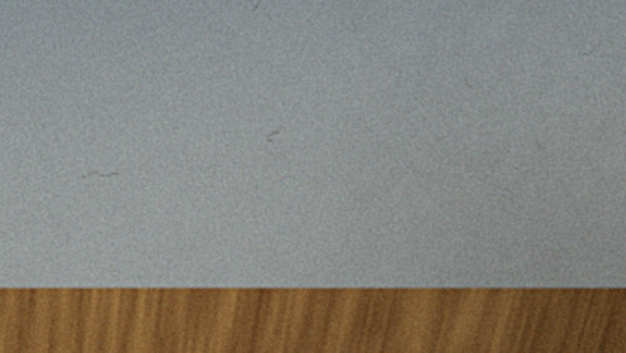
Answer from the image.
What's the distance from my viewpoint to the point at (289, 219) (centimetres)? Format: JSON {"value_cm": 34.2}
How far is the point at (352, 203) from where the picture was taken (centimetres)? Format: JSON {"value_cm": 33.9}
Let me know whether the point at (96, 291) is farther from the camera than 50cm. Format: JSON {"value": false}
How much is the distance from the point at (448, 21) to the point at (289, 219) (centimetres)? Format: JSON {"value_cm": 7.9}
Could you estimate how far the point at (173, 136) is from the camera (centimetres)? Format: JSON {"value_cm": 32.6}
